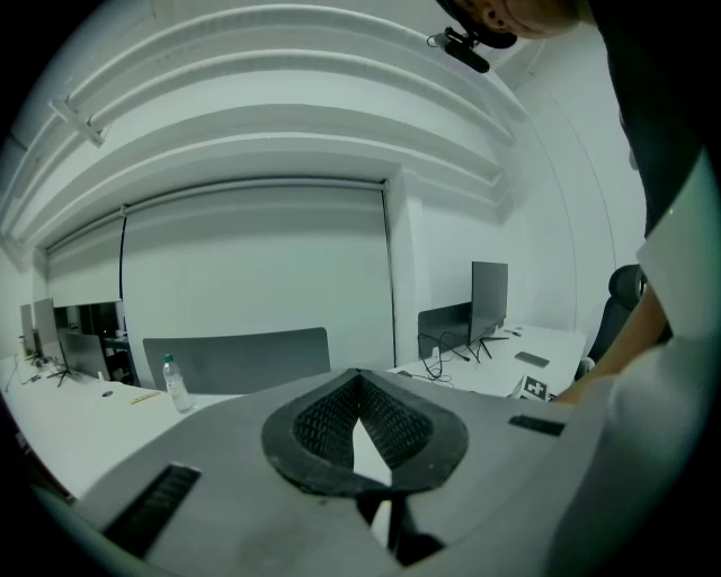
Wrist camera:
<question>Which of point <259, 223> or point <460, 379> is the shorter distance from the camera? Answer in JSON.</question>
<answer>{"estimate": "point <460, 379>"}</answer>
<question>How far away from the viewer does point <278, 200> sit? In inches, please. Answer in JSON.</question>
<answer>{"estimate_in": 32}</answer>
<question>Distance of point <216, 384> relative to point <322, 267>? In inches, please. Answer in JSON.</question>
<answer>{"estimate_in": 29}</answer>
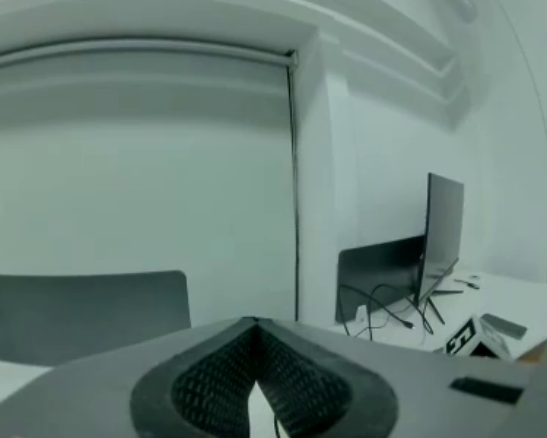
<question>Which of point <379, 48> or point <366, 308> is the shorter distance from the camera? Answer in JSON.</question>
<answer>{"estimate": "point <366, 308>"}</answer>
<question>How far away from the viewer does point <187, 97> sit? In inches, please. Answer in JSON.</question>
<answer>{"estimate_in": 27}</answer>
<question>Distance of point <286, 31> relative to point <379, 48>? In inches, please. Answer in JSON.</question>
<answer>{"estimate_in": 19}</answer>
